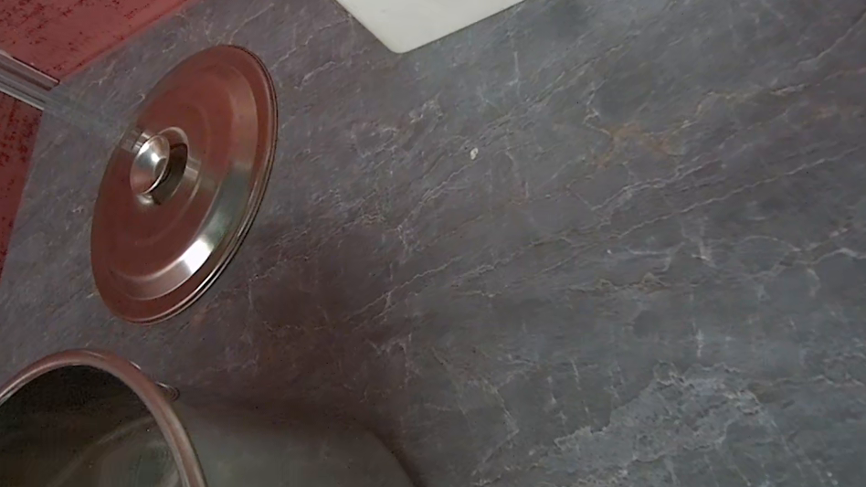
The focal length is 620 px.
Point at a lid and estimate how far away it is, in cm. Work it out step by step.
Pixel: (184, 183)
Edges: (118, 315), (250, 52)
Size in pixels = sqrt((250 - 118)^2 + (315 - 52)^2) = 294 px
Physical size ≈ 26.1 cm
Distance from the camera = focal length * physical size / size in pixels = 620 * 26.1 / 294 = 55.0 cm
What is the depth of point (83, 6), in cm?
75.6
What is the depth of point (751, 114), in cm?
31.5
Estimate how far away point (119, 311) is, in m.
0.574
